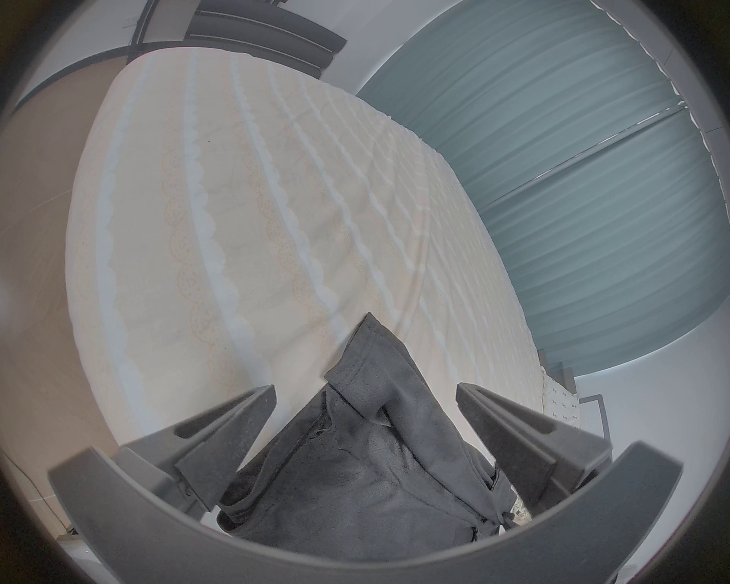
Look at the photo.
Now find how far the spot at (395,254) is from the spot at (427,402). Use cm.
Around 18.5 centimeters.
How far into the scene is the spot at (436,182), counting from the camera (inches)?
Around 24.0 inches.
